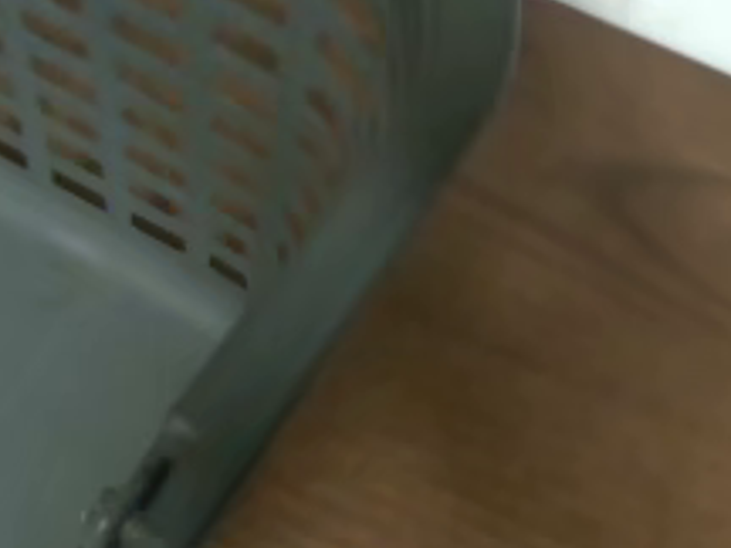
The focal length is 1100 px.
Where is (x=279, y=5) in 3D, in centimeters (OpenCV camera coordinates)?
(-2.3, -7.9, 33.7)

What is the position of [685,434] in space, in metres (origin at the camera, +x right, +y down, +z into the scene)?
(0.149, 0.075, 0.496)

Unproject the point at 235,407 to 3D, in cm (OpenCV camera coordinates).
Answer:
(-2.4, 2.6, 22.8)

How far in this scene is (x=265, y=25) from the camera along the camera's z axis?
349 millimetres

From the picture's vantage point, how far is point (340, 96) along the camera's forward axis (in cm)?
34.4

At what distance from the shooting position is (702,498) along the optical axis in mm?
483

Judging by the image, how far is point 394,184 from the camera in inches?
9.89

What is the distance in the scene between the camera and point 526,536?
0.472 metres

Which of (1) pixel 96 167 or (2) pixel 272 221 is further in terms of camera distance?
(1) pixel 96 167

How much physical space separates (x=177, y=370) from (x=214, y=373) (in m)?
0.274

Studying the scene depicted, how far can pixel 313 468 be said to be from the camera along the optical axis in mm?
480

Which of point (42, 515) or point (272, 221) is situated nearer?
point (272, 221)

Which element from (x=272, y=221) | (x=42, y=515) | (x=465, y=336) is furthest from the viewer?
(x=465, y=336)

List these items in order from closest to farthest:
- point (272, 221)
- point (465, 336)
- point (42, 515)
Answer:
point (272, 221)
point (42, 515)
point (465, 336)

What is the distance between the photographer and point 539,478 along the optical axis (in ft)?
1.587

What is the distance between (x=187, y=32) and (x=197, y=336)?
0.554ft

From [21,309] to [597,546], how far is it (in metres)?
0.267

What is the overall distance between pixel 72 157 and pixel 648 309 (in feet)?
0.869

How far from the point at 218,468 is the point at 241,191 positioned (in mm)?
230

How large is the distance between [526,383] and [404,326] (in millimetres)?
61

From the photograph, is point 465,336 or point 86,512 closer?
point 86,512

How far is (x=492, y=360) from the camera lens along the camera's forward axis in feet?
1.661

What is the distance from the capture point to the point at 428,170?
0.839 ft
